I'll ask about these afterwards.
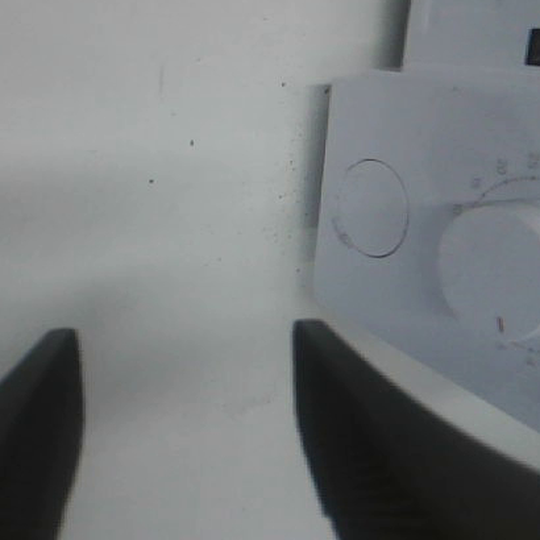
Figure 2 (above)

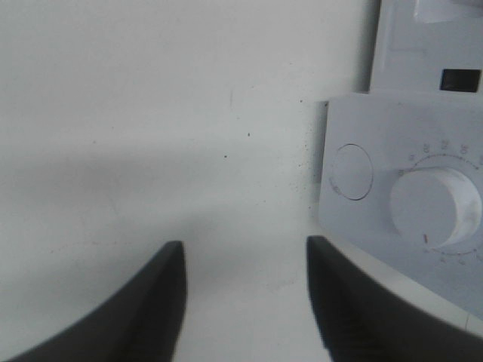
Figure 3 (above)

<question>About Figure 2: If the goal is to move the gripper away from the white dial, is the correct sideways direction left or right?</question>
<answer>left</answer>
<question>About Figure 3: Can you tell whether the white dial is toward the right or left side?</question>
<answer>right</answer>
